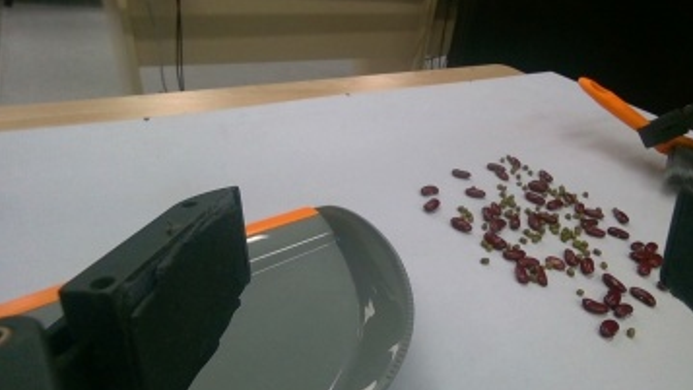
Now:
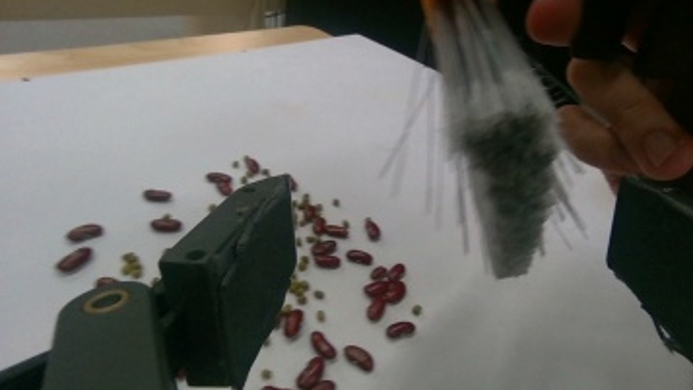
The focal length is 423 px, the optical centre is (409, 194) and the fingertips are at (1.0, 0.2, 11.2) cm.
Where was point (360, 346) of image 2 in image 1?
[642, 288]
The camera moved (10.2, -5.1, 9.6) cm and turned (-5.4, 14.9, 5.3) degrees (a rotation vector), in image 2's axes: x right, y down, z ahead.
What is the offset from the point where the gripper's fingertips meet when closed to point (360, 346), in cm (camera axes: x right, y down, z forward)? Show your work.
Same point in image 1: (642, 288)
Lens distortion: small
With the camera's turn undone = (642, 288) rotated by (5.4, -14.9, -5.3) degrees = (517, 225)
Parallax in x = 517 - 360 = 157 px
Pixels from centre = 517 - 409 = 108 px
Depth = (focal length * move right - pixels from centre * move ahead) / parallax = (423 * 10.2 - 108 * 9.6) / 157 = (4314.6 - 1036.8) / 157 = 3277.8 / 157 = 20.9 cm
Right of the camera = (x - centre x) * depth / focal length = (360 - 409) * 20.9 / 423 = -2.4 cm
Down from the camera = (y - centre y) * depth / focal length = (346 - 194) * 20.9 / 423 = 7.5 cm
From the fingertips = (right, down, depth) - fingertips = (-2.4, 7.5, 20.9) - (1.0, 0.2, 11.2) = (-3.4, 7.3, 9.7) cm
Between the fingers? no
